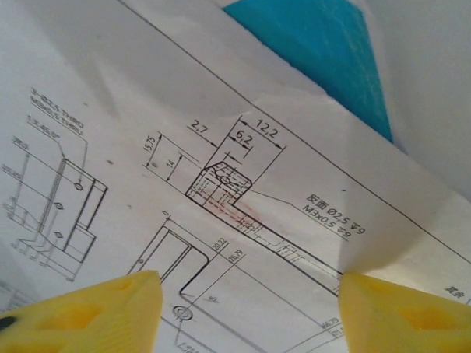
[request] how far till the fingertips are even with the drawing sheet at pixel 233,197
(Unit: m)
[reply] 0.006 m
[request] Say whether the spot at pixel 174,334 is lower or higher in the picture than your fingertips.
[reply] Lower
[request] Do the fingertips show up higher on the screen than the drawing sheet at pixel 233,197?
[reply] No
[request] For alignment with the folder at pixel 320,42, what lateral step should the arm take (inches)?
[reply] Right 0.5 in
